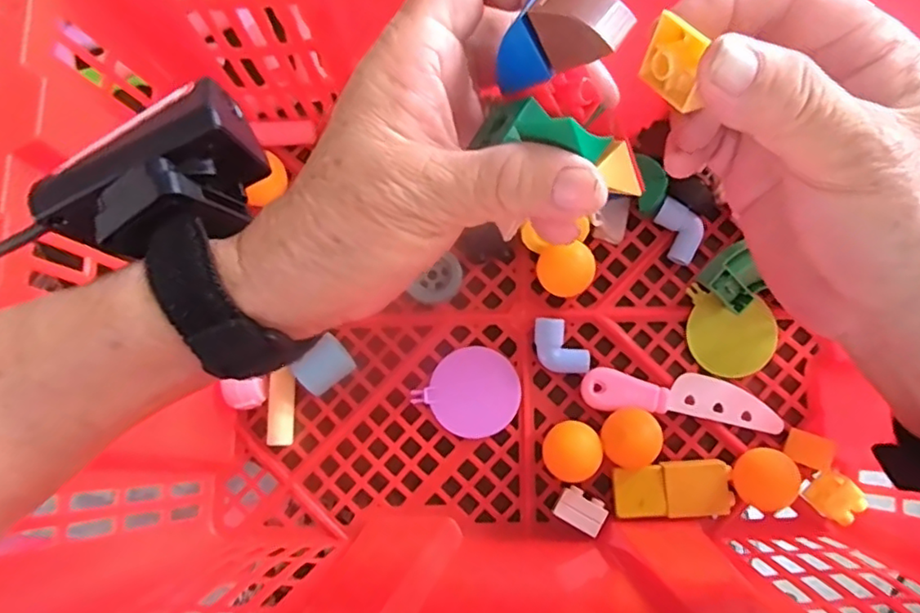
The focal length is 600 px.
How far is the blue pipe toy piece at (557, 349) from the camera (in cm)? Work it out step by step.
Edges: (561, 319), (561, 374)
Actual size across the line of sight ≈ 3.6 cm
Apparent size = 374 − 319 = 55 px
Depth = focal length × actual size / apparent size = 600 × 3.6 / 55 = 39.3 cm
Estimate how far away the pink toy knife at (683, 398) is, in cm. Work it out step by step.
Edges: (580, 389), (781, 418)
Actual size across the line of sight ≈ 13.1 cm
Apparent size = √((781 − 580)² + (418 − 389)²) = 203 px
Depth = focal length × actual size / apparent size = 600 × 13.1 / 203 = 38.7 cm
